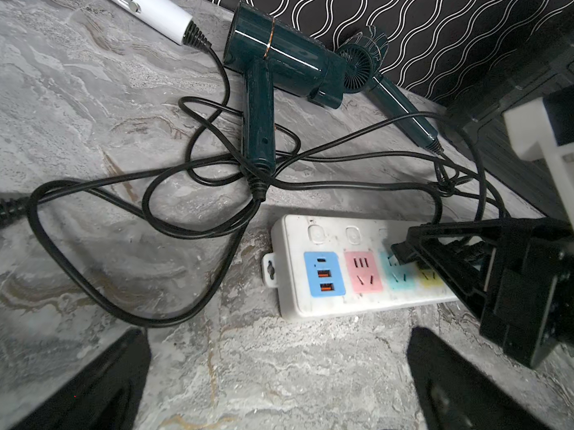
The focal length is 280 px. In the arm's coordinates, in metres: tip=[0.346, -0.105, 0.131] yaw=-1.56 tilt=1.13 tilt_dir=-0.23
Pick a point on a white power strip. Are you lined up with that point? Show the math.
White power strip: pixel (331, 266)
Where the gripper would land, going straight down: (202, 368)
Offset right in the picture ≈ 0.090 m
Offset up in the picture ≈ 0.068 m
Picture right, in the arm's axes = (cos(yaw), sin(yaw)) = (cos(-1.56), sin(-1.56)) = (0.011, -1.000)
Picture up, in the arm's axes = (-sin(yaw), cos(yaw)) = (1.000, 0.011)
Move = offset right × picture right + offset up × picture up = 0.090 × (0.011, -1.000) + 0.068 × (1.000, 0.011) = (0.069, -0.089) m
Target = tip + move = (0.346, -0.105) + (0.069, -0.089) = (0.415, -0.194) m
Length of the move = √(0.069² + (-0.089)²) = 0.113 m
Lined up (within 0.02 m)? 0.113 ≥ 0.02, so no
